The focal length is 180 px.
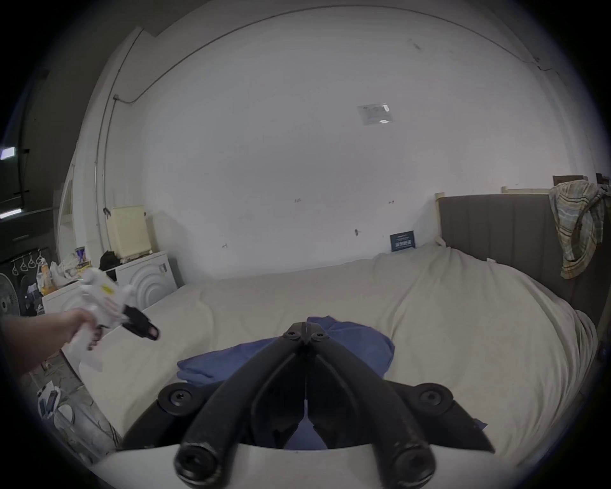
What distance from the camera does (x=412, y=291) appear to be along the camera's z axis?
0.547 metres

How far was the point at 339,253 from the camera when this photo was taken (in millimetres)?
1198

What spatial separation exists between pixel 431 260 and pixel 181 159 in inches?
78.06

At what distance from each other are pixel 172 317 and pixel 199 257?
76.9 centimetres

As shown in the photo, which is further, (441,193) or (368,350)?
(441,193)

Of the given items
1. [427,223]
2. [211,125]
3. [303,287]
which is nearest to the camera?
[303,287]

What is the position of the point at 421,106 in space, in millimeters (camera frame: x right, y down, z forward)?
(871, -1036, 905)

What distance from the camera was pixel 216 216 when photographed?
4.239 ft

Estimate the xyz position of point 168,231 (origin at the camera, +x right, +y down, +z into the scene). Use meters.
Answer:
(-1.315, -0.127, 1.409)

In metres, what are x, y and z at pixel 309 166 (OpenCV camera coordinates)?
(0.029, -0.519, 1.125)

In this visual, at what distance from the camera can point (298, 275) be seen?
1.062 meters

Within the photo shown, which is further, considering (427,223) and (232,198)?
(232,198)

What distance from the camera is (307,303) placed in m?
0.695

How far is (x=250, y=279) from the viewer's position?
1160mm

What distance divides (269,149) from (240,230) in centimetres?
62.3

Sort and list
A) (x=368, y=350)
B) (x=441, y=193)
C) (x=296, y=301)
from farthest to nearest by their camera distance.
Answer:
(x=441, y=193) → (x=296, y=301) → (x=368, y=350)

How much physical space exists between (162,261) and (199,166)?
861 millimetres

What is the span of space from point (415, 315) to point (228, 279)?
1214 millimetres

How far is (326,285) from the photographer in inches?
32.92

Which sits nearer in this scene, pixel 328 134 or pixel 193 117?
pixel 328 134

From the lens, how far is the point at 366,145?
1.045 meters

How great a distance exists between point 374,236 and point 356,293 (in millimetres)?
583

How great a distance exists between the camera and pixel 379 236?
113.8cm
